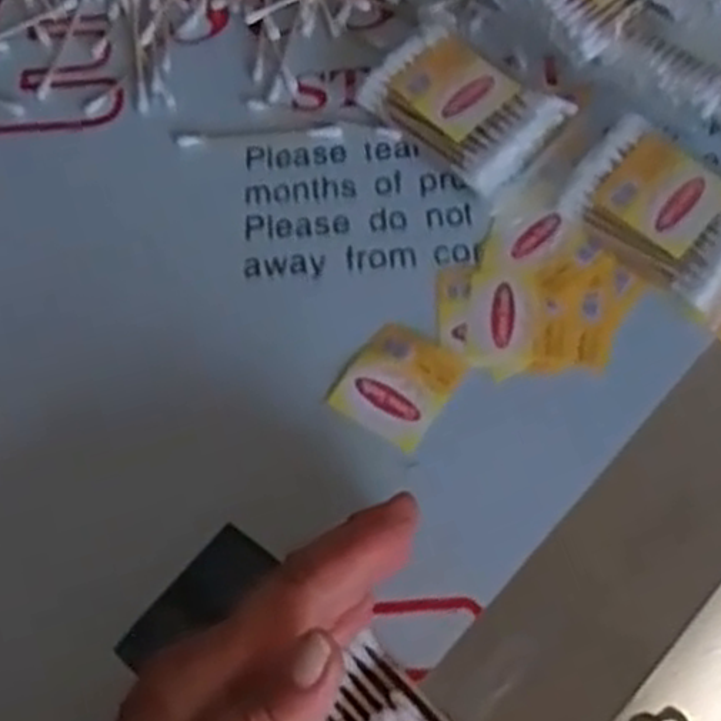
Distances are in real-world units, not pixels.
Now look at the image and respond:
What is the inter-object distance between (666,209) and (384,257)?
115 millimetres

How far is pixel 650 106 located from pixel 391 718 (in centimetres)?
27.9

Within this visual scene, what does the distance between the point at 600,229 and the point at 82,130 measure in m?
0.236

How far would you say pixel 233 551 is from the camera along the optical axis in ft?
1.289

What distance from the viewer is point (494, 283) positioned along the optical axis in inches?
16.76

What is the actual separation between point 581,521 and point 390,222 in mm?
151

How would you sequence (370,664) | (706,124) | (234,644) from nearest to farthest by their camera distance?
(234,644)
(370,664)
(706,124)

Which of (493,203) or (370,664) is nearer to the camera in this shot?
(370,664)

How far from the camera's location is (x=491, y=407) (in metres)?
0.402

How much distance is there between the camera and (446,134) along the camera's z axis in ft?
1.451

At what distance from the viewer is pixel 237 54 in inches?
19.08

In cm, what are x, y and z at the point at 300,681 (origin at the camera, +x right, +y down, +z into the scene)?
(-1.6, 8.7, 28.9)

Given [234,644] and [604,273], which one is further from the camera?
[604,273]

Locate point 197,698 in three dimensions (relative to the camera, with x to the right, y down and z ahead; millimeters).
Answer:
(-44, 92, 292)

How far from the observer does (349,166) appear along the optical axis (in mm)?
460

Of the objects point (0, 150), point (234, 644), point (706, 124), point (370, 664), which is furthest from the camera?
point (0, 150)

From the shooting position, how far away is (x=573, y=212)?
1.399ft

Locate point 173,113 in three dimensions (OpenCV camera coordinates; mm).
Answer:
(-84, -112, 478)

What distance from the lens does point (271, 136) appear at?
0.467 meters

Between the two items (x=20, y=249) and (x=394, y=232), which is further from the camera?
(x=20, y=249)

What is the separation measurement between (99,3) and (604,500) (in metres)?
0.333

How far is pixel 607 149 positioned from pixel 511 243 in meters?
0.054

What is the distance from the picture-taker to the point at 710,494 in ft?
1.269
